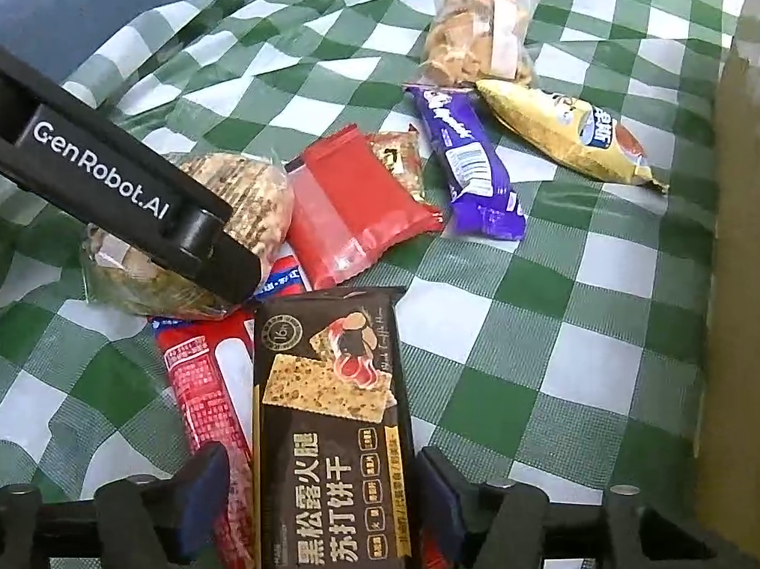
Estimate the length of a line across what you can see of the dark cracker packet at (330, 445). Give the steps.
Real size ≈ 3.7 cm
Edges: (262, 447), (412, 443)
Apparent size = sqrt((412 - 262)^2 + (447 - 443)^2) = 150 px
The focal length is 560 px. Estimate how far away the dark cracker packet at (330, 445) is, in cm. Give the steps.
Distance from the camera = focal length * real size / apparent size = 560 * 3.7 / 150 = 13.8 cm
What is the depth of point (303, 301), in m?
0.161
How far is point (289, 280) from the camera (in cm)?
22.0
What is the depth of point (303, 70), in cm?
31.9
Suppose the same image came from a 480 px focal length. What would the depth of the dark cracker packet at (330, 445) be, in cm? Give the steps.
Distance from the camera = focal length * real size / apparent size = 480 * 3.7 / 150 = 11.8 cm
